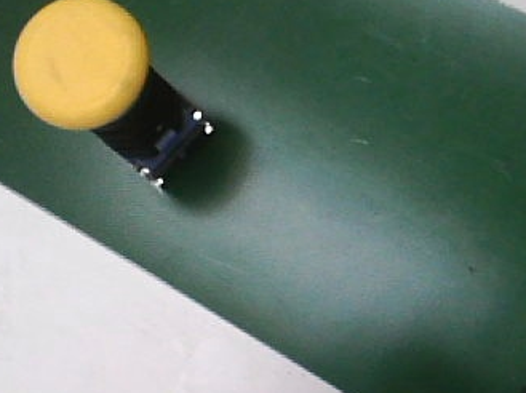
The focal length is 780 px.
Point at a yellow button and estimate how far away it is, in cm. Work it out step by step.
Location: (80, 63)
Edge pixels: (13, 62), (147, 62)
Size in the image = 147 − 13 = 134 px
True size ≈ 3.3 cm
Depth = focal length × true size ÷ size in the image = 780 × 3.3 ÷ 134 = 19.2 cm
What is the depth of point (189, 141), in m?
0.281
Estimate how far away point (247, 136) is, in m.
0.280
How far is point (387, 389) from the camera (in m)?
0.264
